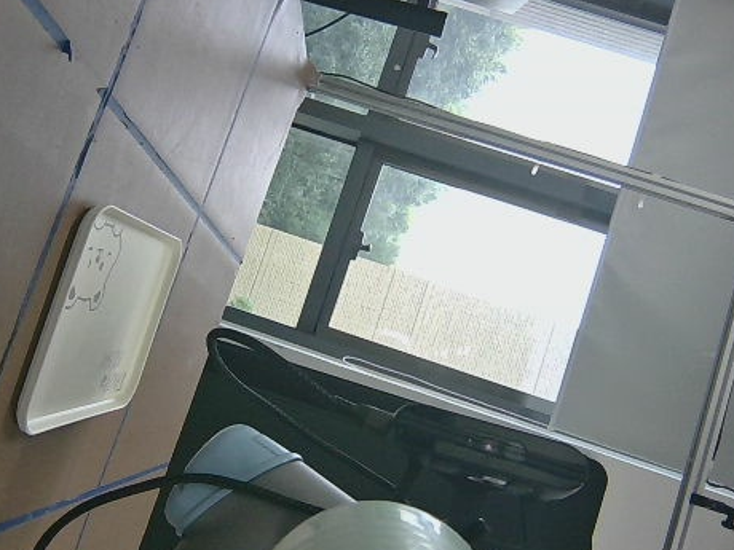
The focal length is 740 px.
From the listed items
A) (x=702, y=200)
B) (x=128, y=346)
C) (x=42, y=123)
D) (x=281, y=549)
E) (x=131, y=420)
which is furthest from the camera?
(x=702, y=200)

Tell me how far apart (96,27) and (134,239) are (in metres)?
0.276

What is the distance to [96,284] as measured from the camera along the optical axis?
72.2 centimetres

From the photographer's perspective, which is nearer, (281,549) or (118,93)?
(281,549)

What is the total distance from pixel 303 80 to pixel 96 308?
2.660 ft

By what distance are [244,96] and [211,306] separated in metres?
0.393

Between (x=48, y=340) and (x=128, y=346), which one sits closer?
(x=48, y=340)

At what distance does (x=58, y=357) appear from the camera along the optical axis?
0.682 m

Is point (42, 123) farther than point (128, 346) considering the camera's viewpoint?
No

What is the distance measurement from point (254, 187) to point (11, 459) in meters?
0.733

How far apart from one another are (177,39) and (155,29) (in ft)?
0.198

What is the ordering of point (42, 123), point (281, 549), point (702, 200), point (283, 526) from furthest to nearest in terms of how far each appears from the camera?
point (702, 200), point (42, 123), point (283, 526), point (281, 549)

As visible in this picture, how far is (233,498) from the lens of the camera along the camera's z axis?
16.36 inches

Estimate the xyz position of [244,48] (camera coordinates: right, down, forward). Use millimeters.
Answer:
(-161, -298, 978)

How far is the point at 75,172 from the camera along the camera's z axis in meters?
0.607

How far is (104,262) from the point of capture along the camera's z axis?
0.723 meters

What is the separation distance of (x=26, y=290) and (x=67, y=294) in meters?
0.058

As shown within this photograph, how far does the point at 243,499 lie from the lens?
0.413 meters

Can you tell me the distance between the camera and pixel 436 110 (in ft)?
4.868

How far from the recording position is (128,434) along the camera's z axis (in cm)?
100.0

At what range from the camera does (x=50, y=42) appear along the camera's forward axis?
50.8cm

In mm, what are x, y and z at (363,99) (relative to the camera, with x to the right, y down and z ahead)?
(-9, -346, 1479)

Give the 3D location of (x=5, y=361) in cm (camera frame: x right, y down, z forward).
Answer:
(-29.2, 7.0, 58.4)
